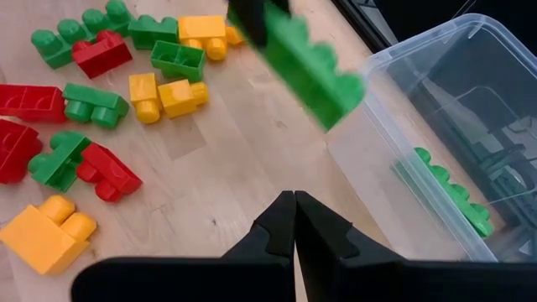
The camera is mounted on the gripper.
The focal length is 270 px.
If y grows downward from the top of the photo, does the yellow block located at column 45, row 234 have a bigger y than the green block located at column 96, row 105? yes
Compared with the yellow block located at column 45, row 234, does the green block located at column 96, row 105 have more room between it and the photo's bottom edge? yes
